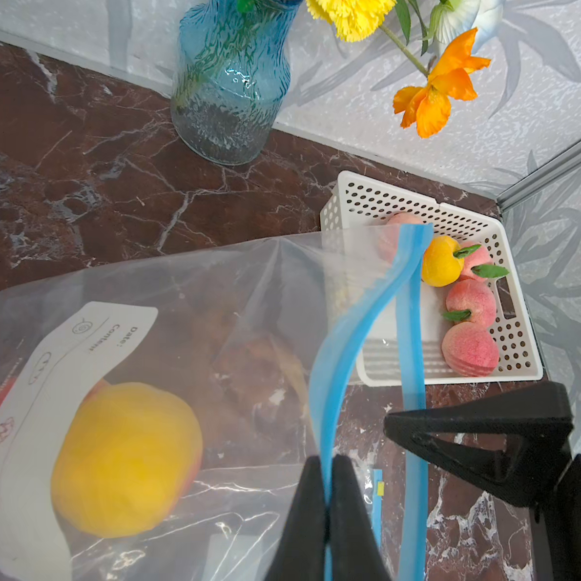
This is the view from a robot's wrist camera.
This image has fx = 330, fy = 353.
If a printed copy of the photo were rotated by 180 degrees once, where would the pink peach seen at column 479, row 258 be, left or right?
Left

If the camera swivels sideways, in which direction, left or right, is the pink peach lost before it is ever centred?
Left

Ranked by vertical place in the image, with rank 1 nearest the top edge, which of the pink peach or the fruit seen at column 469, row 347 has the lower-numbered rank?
The pink peach

